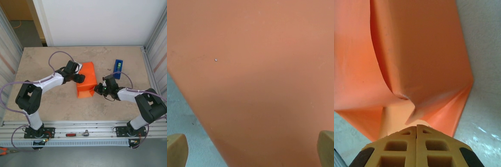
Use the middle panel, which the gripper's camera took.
I want to know how far the spot at pixel (279, 82) is from the camera. [inches] Just the number.
=> 4.4
I want to know how far the spot at pixel (214, 155) is from the camera. [inches] Just the number.
=> 6.7
I want to know how far the smooth paper near (277, 70) is from the camera. [inches] Just the number.
=> 4.5
